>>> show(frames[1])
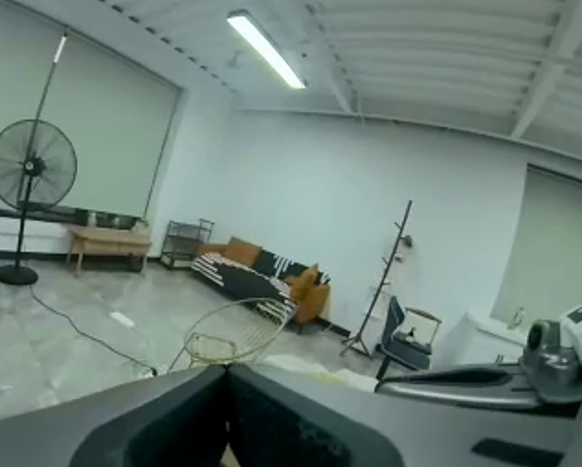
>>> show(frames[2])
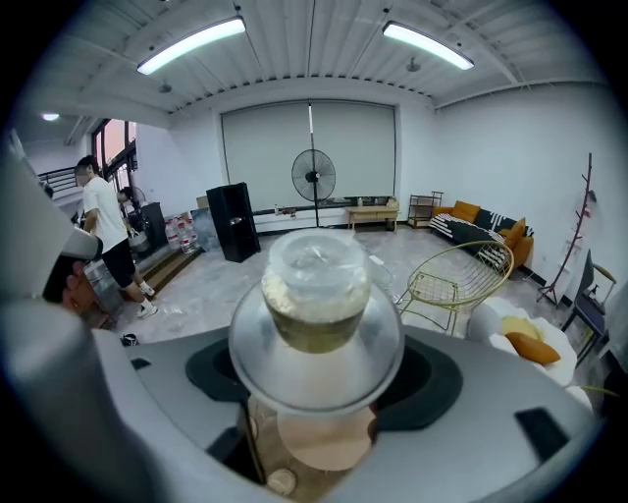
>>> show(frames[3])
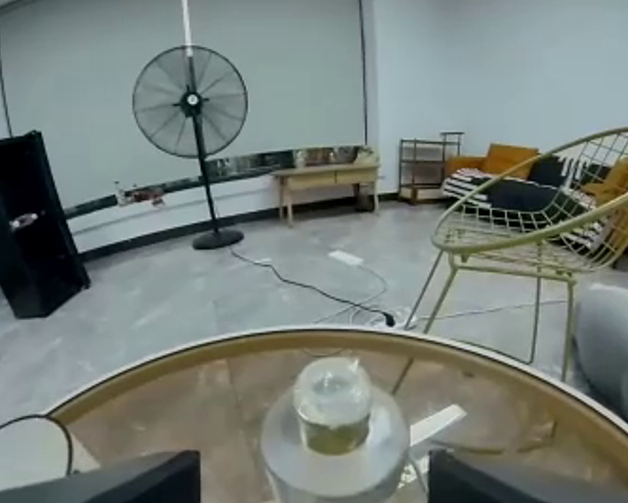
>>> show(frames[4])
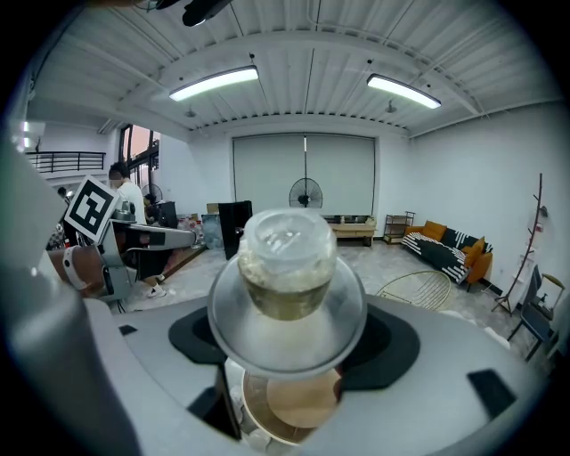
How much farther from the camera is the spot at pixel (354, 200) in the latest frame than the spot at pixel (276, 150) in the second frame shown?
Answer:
2.2 ft
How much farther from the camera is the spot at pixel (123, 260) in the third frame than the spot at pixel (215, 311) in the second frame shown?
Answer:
3.2 ft
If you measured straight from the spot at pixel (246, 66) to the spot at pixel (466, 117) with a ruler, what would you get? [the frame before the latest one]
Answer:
approximately 7.8 ft
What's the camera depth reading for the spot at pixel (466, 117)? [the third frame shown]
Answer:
approximately 10.0 ft
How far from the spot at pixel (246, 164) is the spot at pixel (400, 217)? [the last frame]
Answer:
approximately 13.4 ft
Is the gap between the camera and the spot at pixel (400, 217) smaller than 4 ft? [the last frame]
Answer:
no
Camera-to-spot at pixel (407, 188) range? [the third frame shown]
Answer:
approximately 10.6 ft
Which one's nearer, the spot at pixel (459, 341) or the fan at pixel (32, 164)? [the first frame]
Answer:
the fan at pixel (32, 164)
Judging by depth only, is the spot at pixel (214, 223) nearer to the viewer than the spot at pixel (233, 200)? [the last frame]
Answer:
yes
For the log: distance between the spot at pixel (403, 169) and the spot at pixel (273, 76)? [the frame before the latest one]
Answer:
approximately 5.5 ft
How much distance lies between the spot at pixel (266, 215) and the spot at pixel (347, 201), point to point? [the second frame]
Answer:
approximately 5.6 ft
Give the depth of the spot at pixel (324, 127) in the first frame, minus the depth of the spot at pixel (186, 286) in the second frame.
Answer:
7.5 ft
